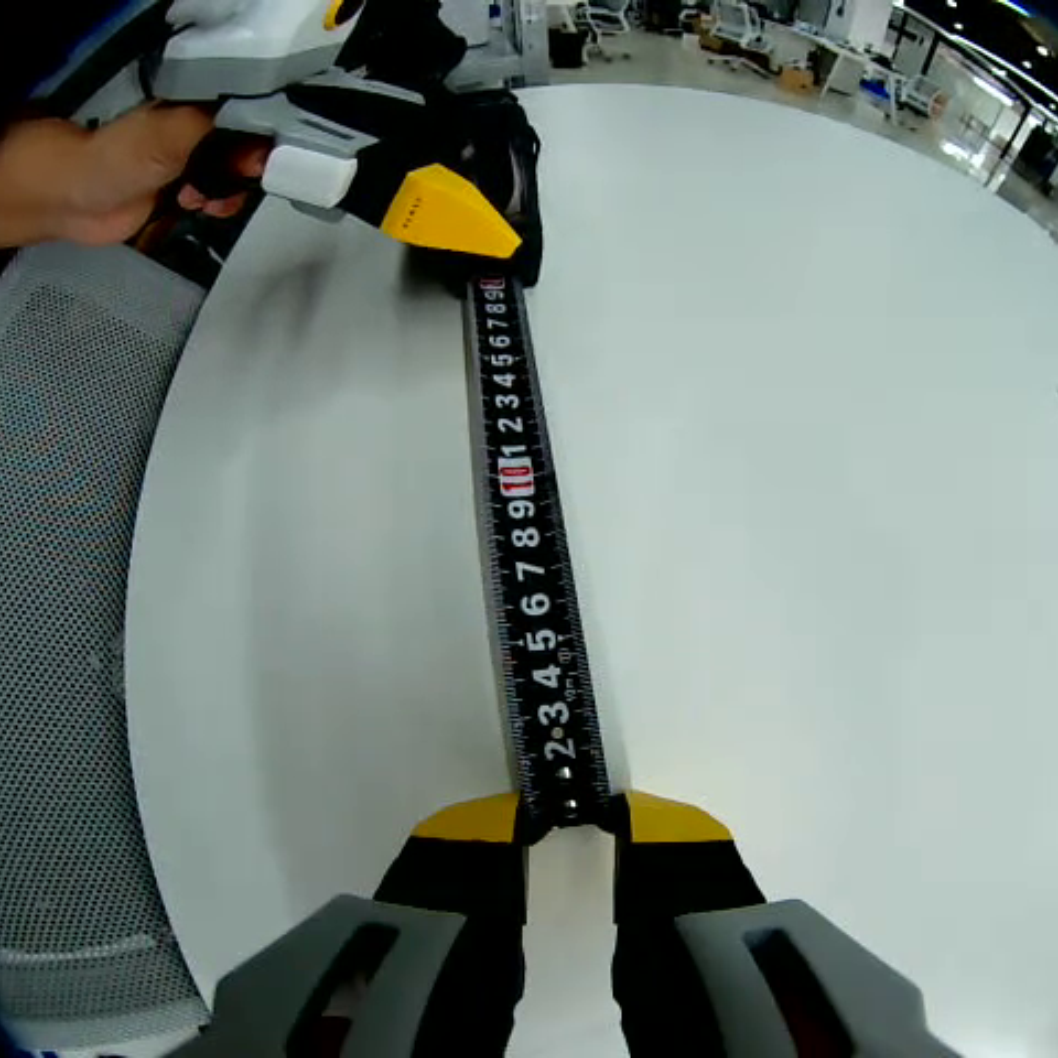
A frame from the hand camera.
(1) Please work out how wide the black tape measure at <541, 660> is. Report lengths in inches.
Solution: 0.9
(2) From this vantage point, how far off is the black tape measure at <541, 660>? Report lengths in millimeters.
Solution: 115
